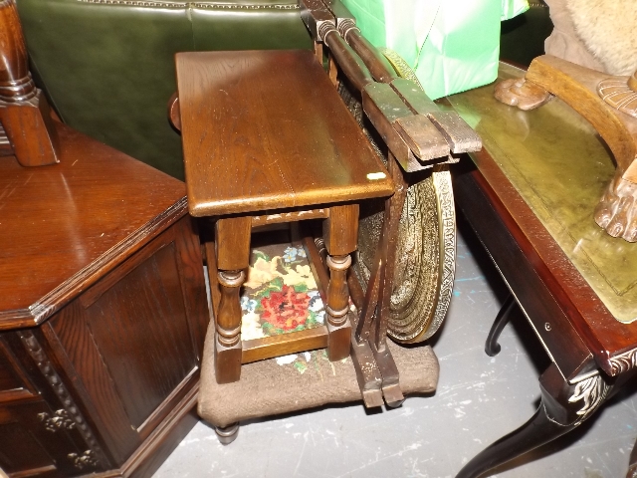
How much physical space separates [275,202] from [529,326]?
4.35 feet

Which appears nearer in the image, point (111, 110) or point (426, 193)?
point (426, 193)

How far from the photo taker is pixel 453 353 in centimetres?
169

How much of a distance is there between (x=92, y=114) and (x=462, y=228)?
1383mm

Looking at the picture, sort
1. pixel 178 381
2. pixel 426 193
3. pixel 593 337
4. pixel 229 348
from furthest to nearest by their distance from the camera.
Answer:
pixel 178 381 → pixel 229 348 → pixel 426 193 → pixel 593 337

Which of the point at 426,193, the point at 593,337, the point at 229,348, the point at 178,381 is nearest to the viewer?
the point at 593,337

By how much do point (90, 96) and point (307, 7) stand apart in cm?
65

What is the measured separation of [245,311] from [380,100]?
685 mm

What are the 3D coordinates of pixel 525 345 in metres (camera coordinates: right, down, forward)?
(0.70, 0.36, 1.72)

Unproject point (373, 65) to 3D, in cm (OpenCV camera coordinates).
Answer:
(10, -31, 91)

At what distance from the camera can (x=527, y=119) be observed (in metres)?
1.11

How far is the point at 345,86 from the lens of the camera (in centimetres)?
123

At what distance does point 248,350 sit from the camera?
3.72 feet

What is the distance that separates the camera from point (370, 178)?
82 cm

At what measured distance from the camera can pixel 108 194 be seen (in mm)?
1068

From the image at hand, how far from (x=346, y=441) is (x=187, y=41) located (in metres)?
1.17

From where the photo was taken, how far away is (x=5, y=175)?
1098mm

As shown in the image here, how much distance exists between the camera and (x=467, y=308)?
182 centimetres

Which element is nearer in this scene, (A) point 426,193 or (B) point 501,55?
(A) point 426,193

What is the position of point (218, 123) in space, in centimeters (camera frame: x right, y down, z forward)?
(-18, -21, 92)

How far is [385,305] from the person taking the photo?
103 centimetres

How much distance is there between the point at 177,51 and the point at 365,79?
2.12 ft
